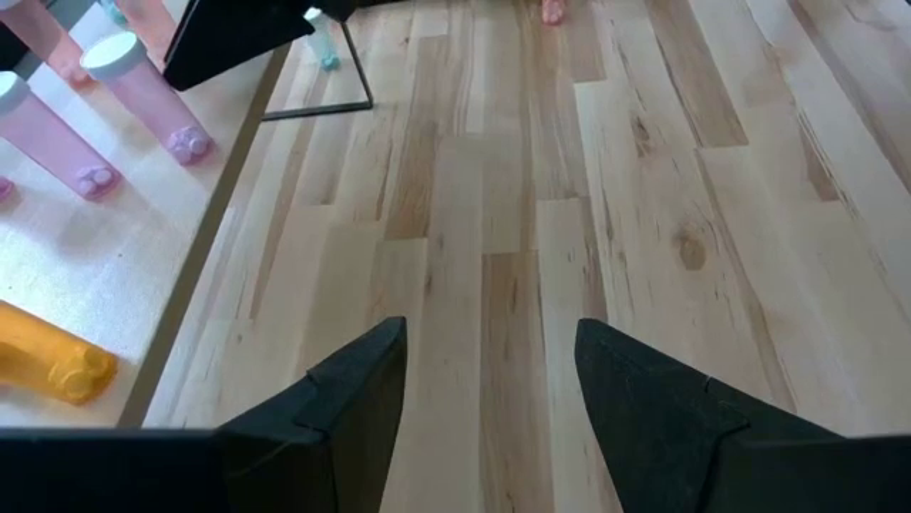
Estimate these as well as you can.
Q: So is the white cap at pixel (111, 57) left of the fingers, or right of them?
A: Left
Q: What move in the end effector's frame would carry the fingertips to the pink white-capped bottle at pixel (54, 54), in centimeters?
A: Left: 27.7 centimeters, then up: 8.0 centimeters, then forward: 23.1 centimeters
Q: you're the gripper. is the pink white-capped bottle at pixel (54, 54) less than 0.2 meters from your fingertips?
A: No
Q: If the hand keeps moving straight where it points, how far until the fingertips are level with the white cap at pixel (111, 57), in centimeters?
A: Approx. 13.0 centimeters
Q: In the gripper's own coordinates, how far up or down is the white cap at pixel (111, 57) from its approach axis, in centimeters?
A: Up: 7.1 centimeters
